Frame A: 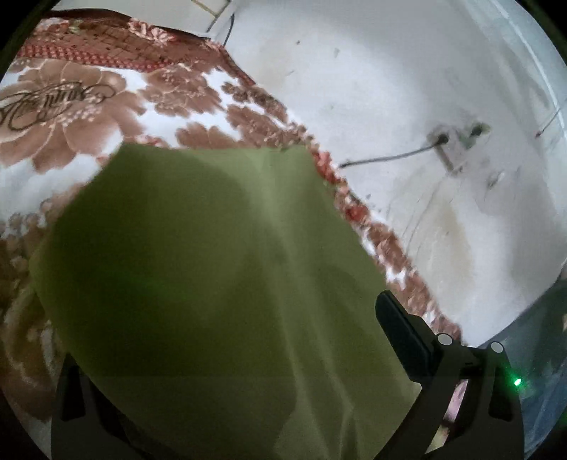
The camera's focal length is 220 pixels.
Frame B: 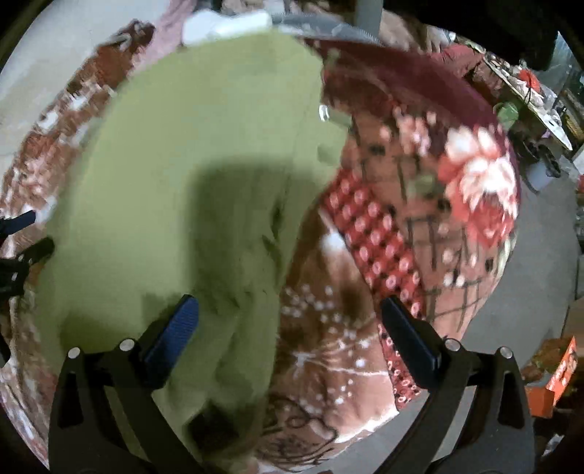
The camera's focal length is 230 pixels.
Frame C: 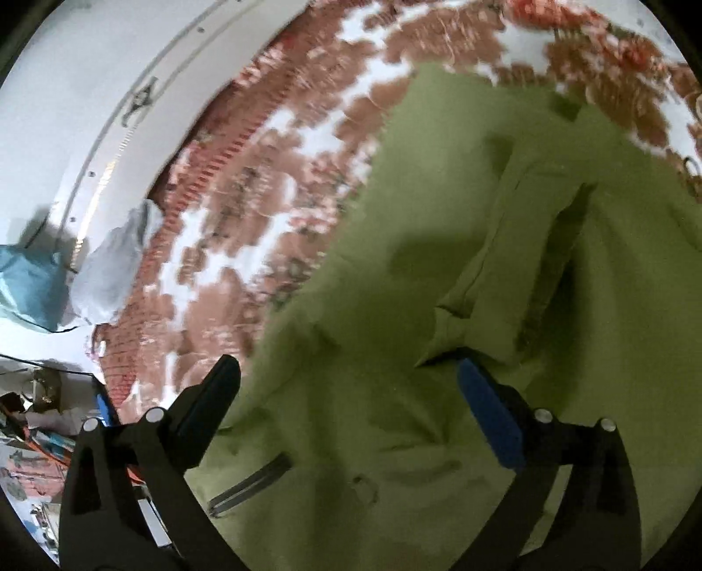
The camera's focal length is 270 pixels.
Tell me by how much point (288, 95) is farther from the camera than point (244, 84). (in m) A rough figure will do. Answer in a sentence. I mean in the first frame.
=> I'd say 0.12 m.
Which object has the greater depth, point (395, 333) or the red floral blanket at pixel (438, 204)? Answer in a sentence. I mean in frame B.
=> The more distant is the red floral blanket at pixel (438, 204).
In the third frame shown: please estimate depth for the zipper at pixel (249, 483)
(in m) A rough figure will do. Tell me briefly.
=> 0.23 m or so.
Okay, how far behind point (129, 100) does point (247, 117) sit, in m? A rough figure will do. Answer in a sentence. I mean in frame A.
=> Point (247, 117) is farther by 0.26 m.
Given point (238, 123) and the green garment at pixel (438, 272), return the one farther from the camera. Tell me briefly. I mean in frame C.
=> Looks like point (238, 123).
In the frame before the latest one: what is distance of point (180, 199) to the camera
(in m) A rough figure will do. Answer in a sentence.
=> The depth is 0.14 m.
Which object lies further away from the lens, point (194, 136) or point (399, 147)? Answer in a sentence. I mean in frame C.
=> It's point (194, 136).
